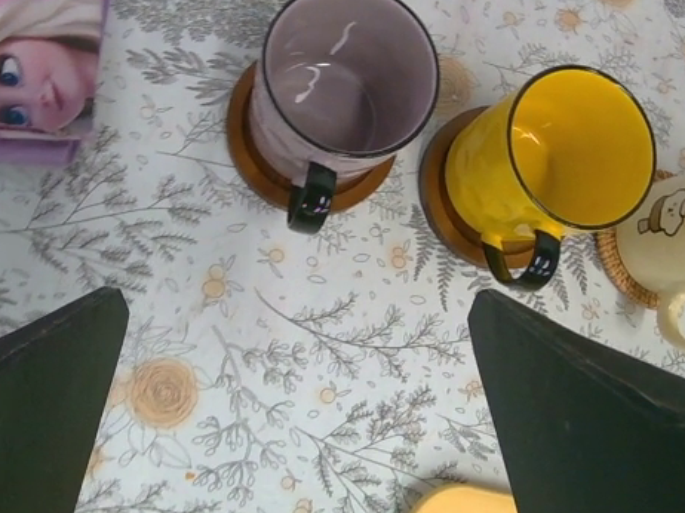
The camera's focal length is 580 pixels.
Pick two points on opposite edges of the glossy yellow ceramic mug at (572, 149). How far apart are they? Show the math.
Real size ≈ 11.0 cm
Edges: (475, 229), (635, 99)
Size in pixels = √((635 - 475)² + (229 - 99)²) = 206 px
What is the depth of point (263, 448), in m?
0.33
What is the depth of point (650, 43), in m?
0.43
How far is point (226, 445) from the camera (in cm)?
32.9
